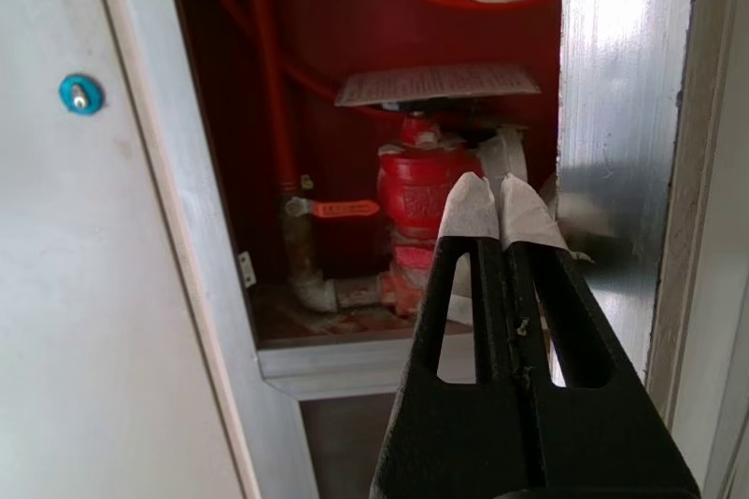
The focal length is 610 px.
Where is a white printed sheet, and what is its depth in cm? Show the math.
Position in the image: (436, 84)
Endpoints: (340, 90), (529, 76)
Span in the image = sqrt((529 - 340)^2 + (90 - 76)^2) = 190 px
True span: about 19.6 cm
Distance from the camera = focal length * true span / span in the image = 610 * 19.6 / 190 = 62.9 cm
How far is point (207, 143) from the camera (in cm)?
56.4
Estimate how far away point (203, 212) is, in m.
0.590
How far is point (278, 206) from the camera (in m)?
0.693
